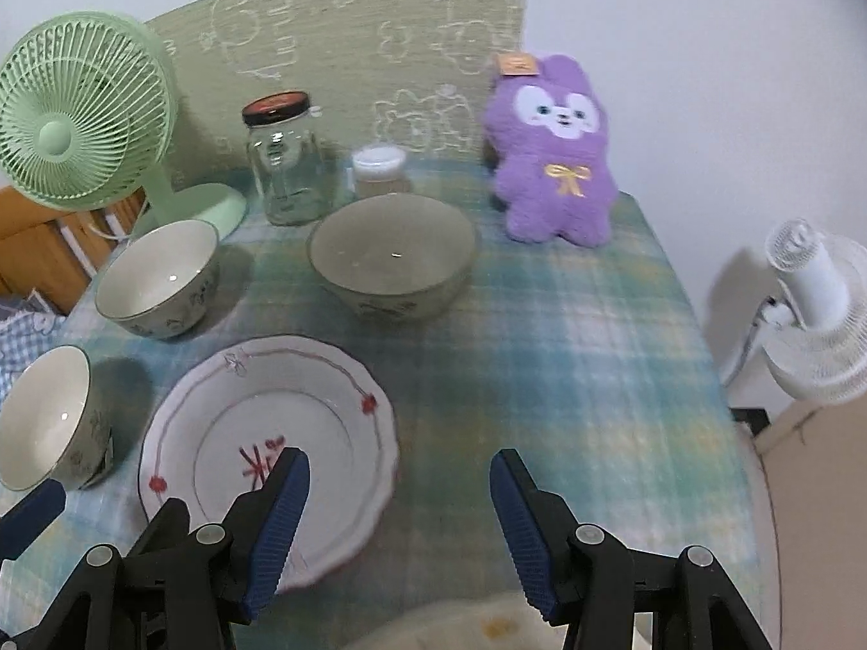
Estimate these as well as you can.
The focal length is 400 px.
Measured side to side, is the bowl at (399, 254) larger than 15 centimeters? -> no
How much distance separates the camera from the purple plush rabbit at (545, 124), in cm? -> 31.5
